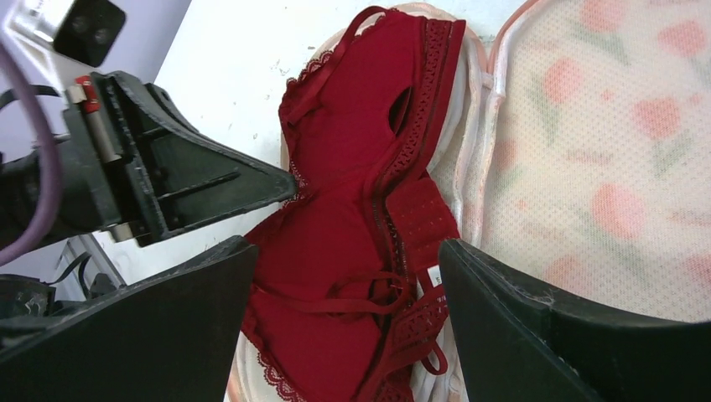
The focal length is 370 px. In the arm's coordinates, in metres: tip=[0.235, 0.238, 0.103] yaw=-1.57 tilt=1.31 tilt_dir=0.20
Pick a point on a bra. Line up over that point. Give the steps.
Bra: pixel (341, 328)
Going straight down, the gripper lands at: (429, 273)
Offset right in the picture: about -0.054 m
Offset up in the picture: about -0.029 m
Picture right, in the arm's axes = (cos(yaw), sin(yaw)) = (cos(-1.57), sin(-1.57)) = (0.001, -1.000)
Picture up, in the arm's axes = (-sin(yaw), cos(yaw)) = (1.000, 0.001)
Move = offset right * picture right + offset up * picture up = -0.054 * (0.001, -1.000) + (-0.029) * (1.000, 0.001) = (-0.029, 0.054) m
Goal = tip + move = (0.235, 0.238) + (-0.029, 0.054) = (0.206, 0.292) m
Length of the move = sqrt((-0.029)^2 + 0.054^2) = 0.061 m
Already lined up (within 0.02 m)? 0.061 >= 0.02, so no
